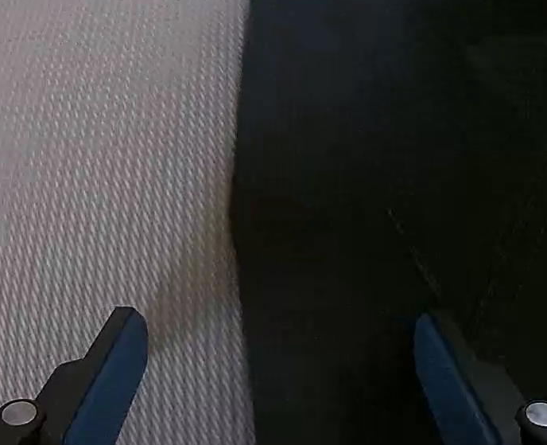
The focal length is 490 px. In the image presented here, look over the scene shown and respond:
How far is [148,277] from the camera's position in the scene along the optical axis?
0.134 meters

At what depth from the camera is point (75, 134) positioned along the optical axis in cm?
14.6

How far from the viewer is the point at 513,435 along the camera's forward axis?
0.229 feet

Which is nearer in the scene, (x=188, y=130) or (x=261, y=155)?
(x=261, y=155)

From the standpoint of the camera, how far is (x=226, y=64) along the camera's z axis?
0.163 metres

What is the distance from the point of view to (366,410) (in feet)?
0.360

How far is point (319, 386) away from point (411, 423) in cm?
2.5

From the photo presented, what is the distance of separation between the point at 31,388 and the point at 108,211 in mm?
56

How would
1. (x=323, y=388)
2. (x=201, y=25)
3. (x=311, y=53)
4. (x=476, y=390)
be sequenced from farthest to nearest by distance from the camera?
(x=201, y=25) > (x=311, y=53) > (x=323, y=388) > (x=476, y=390)

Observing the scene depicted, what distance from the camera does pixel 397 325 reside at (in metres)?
0.116

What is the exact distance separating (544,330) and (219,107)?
12.0cm

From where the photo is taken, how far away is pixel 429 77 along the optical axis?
134mm

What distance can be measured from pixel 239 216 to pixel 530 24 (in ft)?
0.384

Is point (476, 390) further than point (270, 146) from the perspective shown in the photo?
No

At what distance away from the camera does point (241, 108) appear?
5.33 inches

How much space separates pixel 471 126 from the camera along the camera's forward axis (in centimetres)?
13.1

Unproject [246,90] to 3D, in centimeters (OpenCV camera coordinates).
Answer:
(-0.8, -3.7, 13.6)

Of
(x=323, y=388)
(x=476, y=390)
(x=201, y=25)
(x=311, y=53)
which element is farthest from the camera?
(x=201, y=25)

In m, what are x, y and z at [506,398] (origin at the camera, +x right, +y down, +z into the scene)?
(0.042, 0.033, 0.078)

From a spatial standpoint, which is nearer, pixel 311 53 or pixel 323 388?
pixel 323 388

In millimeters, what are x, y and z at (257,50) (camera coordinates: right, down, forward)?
(-5, -50, 138)

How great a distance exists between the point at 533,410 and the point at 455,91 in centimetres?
9.4

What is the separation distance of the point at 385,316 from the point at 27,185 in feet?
0.362
